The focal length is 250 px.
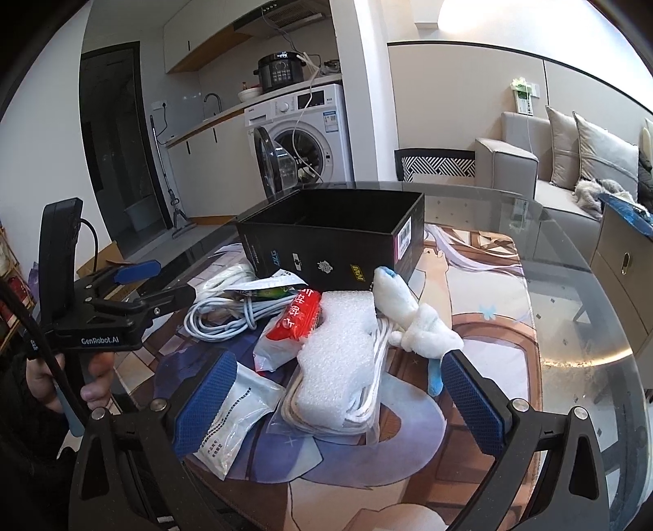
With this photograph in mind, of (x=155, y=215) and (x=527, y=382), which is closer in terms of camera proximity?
(x=527, y=382)

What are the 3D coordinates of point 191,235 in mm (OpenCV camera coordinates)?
(-1301, -419, 1909)

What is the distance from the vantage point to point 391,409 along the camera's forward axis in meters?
0.144

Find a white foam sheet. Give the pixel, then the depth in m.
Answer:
[343, 351], 0.129 m

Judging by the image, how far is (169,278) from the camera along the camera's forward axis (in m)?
0.372

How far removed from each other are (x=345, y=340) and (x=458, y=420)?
90mm

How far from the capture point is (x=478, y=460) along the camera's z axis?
0.331 feet

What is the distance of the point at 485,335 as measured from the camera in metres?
0.178

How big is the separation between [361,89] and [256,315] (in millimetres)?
1183

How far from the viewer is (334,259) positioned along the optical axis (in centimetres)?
20.9

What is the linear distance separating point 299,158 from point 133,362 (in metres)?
1.281

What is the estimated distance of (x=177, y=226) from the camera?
2006 mm

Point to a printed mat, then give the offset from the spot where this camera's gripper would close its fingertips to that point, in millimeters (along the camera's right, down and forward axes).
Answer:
[482, 294], offset (139, -25, 88)

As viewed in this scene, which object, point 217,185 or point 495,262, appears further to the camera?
point 217,185

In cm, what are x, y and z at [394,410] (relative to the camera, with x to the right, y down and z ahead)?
(3.5, 8.1, 14.3)

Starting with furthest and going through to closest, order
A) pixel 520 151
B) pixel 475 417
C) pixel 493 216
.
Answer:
pixel 520 151 > pixel 493 216 > pixel 475 417

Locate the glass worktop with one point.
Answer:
(571,311)

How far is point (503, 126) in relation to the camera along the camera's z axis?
1.024 m

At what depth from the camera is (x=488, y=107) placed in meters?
1.045

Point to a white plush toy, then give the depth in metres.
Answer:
(412, 319), 0.165 metres

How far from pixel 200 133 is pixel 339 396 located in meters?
2.109
